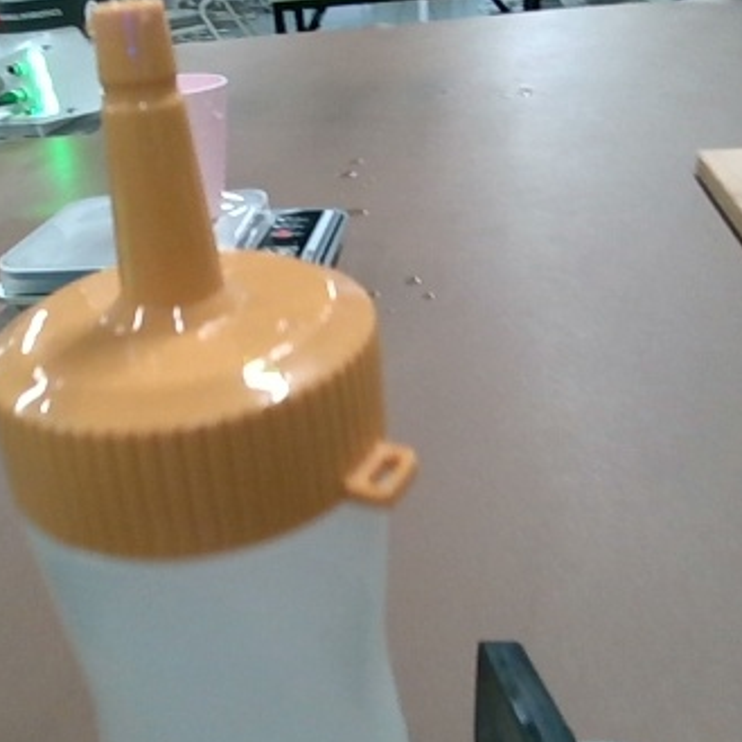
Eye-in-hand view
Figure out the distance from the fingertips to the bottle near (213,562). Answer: Around 7.7 cm, I'd say.
